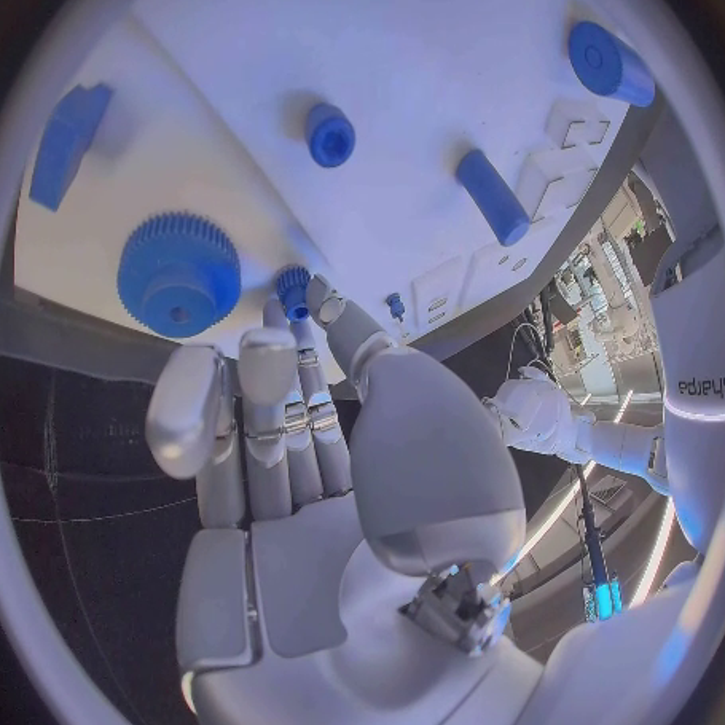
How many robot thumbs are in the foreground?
One

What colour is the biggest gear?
Blue

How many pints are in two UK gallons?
16 pints

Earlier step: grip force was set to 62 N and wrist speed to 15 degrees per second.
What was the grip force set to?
The grip force was set to 62 N.

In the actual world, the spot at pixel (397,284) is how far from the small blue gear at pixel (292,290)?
9.9 centimetres

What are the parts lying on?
A white tabletop

